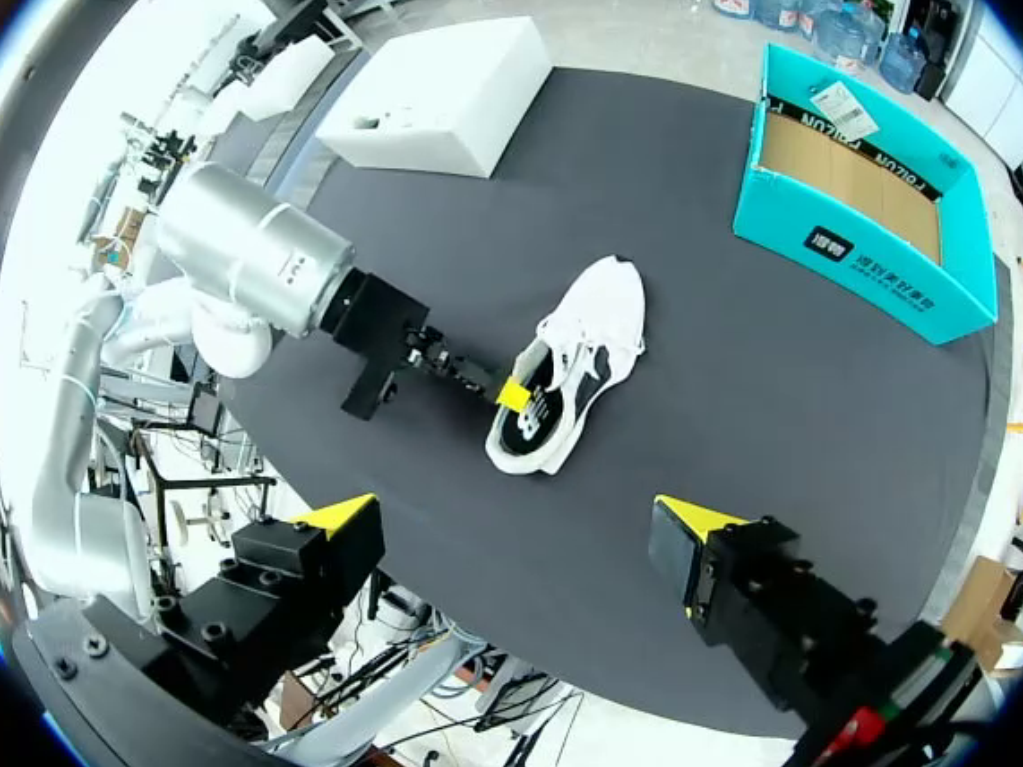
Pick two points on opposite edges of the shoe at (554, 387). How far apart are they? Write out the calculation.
Physical size: about 28.0 cm
Edges: (496, 467), (638, 276)
Size in pixels = sqrt((638 - 496)^2 + (467 - 276)^2) = 238 px
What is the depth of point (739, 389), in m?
0.409
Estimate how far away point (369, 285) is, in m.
0.284
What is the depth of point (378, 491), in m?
0.557
